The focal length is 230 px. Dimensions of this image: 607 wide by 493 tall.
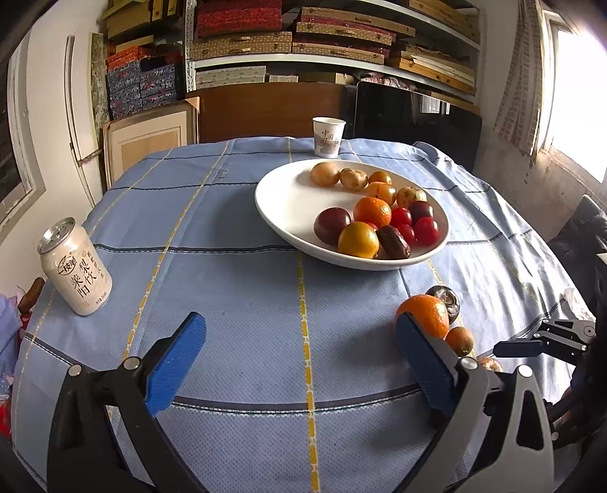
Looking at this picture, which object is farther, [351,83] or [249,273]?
[351,83]

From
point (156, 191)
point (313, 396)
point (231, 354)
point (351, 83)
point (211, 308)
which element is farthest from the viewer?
point (351, 83)

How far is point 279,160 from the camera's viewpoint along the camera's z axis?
0.462 meters

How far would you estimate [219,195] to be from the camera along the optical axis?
13.63 inches

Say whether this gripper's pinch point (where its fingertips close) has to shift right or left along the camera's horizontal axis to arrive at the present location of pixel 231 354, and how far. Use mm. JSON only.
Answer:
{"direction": "left", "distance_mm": 53}

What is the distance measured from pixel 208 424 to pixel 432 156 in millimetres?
744

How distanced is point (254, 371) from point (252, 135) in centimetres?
126.4

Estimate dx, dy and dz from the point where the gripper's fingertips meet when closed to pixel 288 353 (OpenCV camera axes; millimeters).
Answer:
(-9, 46, 39)

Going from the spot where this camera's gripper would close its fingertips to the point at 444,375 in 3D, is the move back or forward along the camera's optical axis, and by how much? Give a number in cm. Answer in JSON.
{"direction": "back", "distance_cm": 6.8}

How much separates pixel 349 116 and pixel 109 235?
1.292 m

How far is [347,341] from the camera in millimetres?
179

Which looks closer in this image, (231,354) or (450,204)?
(231,354)

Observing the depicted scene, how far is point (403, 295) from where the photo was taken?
0.706 feet

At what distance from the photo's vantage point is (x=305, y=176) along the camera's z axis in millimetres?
366

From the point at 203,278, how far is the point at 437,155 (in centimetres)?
66.8

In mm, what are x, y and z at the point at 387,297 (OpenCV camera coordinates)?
(84, 46, 213)

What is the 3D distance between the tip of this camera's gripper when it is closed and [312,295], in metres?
0.083

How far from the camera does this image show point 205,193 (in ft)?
1.142

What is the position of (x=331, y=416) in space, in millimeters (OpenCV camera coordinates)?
(22, 116, 132)

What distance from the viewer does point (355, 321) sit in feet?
0.635

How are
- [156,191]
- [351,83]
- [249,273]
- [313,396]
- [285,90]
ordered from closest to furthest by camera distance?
[313,396], [249,273], [156,191], [285,90], [351,83]

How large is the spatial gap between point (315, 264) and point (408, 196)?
0.544 feet

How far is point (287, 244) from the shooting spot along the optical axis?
0.264 metres

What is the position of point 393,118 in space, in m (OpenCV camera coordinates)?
(0.528, -0.745, 1.094)

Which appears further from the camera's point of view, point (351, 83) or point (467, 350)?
point (351, 83)

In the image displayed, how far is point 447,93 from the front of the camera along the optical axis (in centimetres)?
109.6

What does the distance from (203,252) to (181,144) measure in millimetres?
1132
